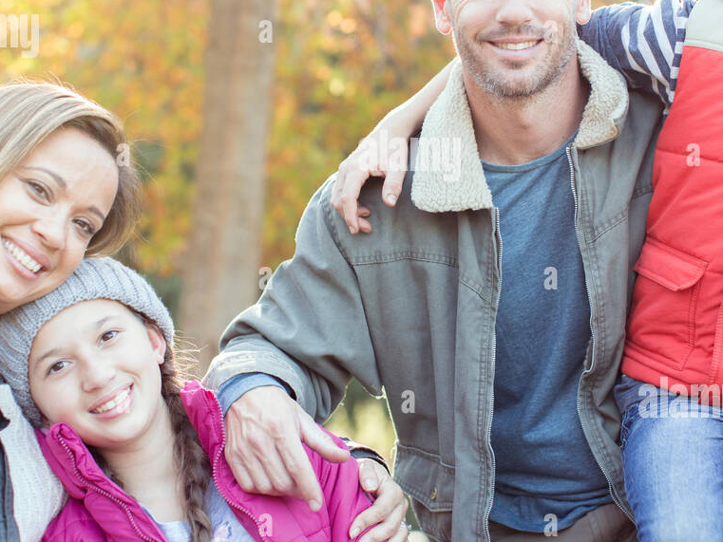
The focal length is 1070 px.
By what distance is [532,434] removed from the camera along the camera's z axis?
2845mm

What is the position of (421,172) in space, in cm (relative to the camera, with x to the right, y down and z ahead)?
(16, -26, 285)

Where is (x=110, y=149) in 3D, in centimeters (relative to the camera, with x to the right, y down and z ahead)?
(-63, -31, 270)

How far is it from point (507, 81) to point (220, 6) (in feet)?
16.1

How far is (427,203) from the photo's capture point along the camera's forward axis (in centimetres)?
279

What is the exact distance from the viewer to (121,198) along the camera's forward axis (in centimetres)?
278

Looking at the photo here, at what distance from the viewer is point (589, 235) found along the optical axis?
2.76 meters

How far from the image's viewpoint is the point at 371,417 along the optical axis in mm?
10347

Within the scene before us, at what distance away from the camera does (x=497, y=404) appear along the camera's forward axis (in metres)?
2.92

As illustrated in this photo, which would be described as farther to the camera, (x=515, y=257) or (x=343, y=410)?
(x=343, y=410)

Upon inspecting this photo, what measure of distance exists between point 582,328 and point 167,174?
7.61 meters

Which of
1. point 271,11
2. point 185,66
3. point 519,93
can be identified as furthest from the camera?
point 185,66

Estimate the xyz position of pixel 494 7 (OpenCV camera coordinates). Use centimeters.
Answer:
(36, -71, 282)

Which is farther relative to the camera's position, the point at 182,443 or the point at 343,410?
the point at 343,410

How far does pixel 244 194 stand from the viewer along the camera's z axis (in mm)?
7211

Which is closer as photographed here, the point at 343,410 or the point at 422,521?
the point at 422,521

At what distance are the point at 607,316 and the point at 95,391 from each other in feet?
4.15

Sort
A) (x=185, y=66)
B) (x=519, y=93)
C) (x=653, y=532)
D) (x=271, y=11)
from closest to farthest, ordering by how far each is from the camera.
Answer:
1. (x=653, y=532)
2. (x=519, y=93)
3. (x=271, y=11)
4. (x=185, y=66)

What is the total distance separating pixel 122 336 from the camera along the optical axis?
2.56m

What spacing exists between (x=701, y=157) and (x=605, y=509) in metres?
0.94

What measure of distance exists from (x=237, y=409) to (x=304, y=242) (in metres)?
0.56

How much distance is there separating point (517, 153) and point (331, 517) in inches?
43.0

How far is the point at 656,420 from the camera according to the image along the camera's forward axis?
2.56 meters
